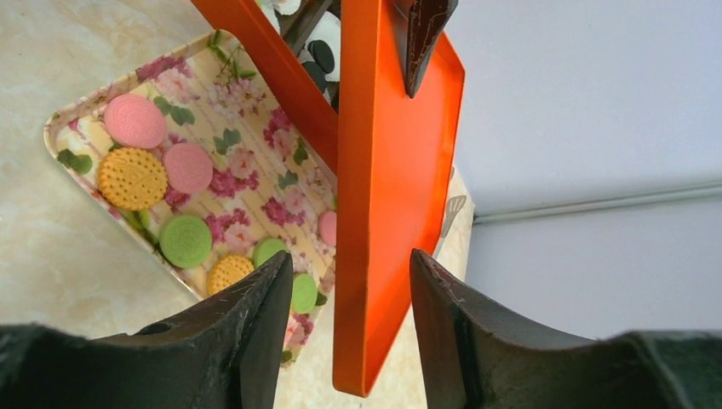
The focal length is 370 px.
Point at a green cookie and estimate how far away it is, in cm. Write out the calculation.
Pixel: (186, 240)
Endpoints: (159, 241), (211, 241)
Size in the image = 211 - 159 = 52 px
Real size: about 4.2 cm
Depth = focal length * real size / size in the image = 370 * 4.2 / 52 = 29.9 cm
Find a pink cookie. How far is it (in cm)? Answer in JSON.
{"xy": [134, 119], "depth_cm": 28.6}
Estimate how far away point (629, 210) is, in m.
0.856
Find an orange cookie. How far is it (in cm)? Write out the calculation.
Pixel: (131, 172)
Endpoints: (132, 147), (132, 210)
Size in the image = 210 - 147 = 63 px
Real size: about 4.8 cm
Depth = focal length * real size / size in the image = 370 * 4.8 / 63 = 28.2 cm
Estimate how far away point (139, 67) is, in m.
0.287
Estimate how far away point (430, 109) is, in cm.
32.9
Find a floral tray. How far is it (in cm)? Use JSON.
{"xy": [266, 198], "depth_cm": 39.4}
